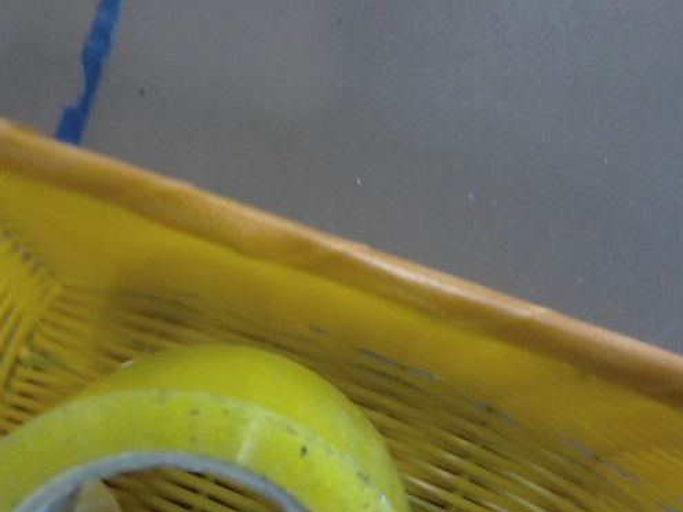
**Question:** Which one is closer up, point (126, 381) or point (571, 311)?
**Answer:** Point (126, 381).

**Question:** Which one is closer up, point (643, 405) or point (348, 117)?
**Answer:** Point (643, 405).

**Question:** Which one is closer up, point (542, 155) or point (297, 381)?
**Answer:** Point (297, 381).

**Question:** Tell me the distance between the camera and point (352, 6). Use centimetres. Round it.
**Answer:** 22 cm.

